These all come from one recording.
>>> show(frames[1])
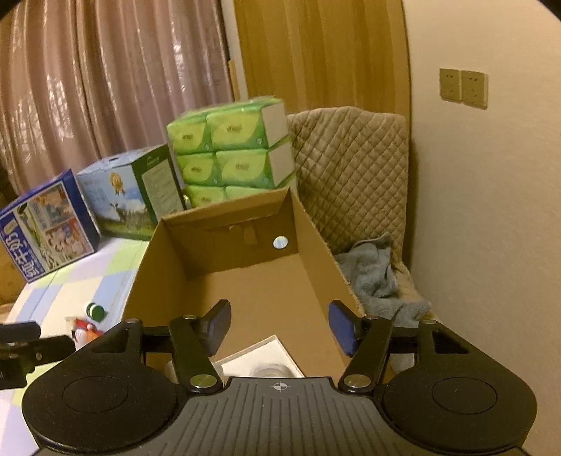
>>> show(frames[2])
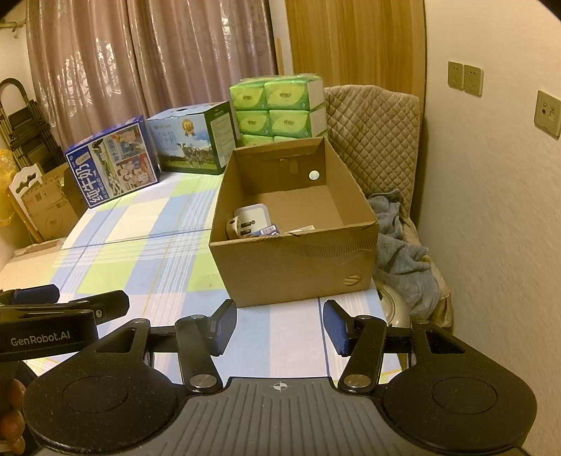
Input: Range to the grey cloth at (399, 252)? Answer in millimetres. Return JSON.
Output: {"answer_mm": 783}
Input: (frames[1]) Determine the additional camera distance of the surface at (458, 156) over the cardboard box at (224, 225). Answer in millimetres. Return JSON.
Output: {"answer_mm": 149}
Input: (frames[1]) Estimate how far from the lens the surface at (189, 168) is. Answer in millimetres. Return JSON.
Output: {"answer_mm": 581}
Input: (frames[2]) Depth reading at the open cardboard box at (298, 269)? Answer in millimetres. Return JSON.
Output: {"answer_mm": 350}
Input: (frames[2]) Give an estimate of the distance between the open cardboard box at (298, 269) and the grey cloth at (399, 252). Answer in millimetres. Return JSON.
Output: {"answer_mm": 563}
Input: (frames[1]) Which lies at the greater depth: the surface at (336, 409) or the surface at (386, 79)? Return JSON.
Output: {"answer": "surface at (386, 79)"}
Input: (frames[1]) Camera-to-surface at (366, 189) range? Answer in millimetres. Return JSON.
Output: {"answer_mm": 734}
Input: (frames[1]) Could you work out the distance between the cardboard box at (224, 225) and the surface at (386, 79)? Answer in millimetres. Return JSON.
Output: {"answer_mm": 652}
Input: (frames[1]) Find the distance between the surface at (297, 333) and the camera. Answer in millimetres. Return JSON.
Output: {"answer_mm": 338}
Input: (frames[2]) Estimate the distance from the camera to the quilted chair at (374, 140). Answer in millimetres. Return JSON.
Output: {"answer_mm": 839}
